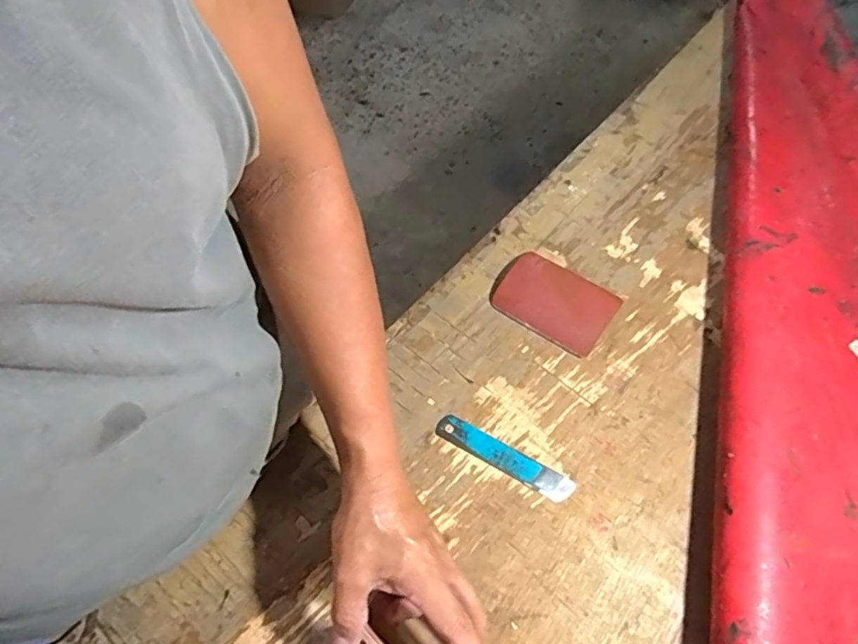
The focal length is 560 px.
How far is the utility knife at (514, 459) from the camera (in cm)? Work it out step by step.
Edges: (437, 423), (571, 495)
True span parallel to the image plane ≈ 13.7 cm
Span in pixels = sqrt((571 - 437)^2 + (495 - 423)^2) = 152 px
Depth = focal length * true span / span in pixels = 560 * 13.7 / 152 = 50.5 cm
